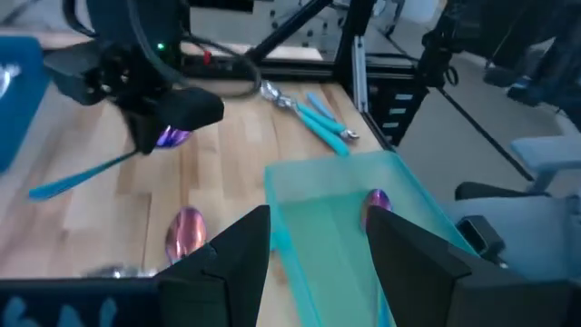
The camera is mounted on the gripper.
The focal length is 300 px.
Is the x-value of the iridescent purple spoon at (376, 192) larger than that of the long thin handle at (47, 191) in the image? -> yes
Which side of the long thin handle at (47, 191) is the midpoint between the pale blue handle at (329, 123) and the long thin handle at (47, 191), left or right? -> right
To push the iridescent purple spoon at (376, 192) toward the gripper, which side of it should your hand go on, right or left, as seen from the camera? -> right
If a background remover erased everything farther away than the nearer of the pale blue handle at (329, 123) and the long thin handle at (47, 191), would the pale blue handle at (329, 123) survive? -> no
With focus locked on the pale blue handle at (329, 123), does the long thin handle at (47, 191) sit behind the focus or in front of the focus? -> in front of the focus
